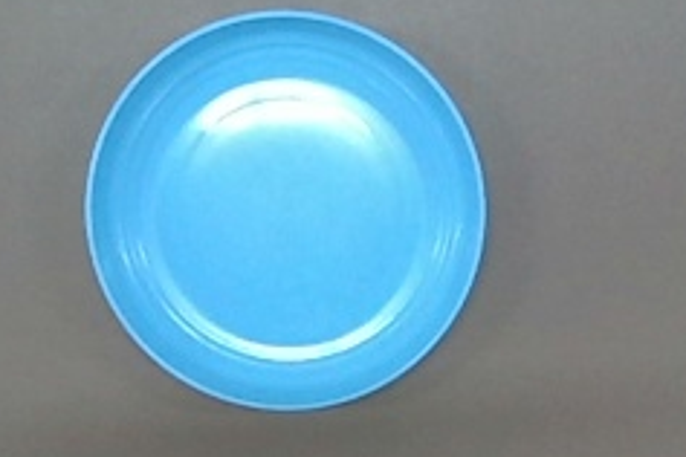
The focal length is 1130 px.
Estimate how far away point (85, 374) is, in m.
0.592
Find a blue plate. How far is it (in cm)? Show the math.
Position in the image: (285, 172)
Edges: (88, 211), (484, 211)
Apparent size = 484 - 88 = 396 px
Real size ≈ 19.8 cm
Distance from the camera = focal length * real size / apparent size = 1130 * 19.8 / 396 = 56.5 cm
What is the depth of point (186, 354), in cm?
57.6
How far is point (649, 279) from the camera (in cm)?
59.2
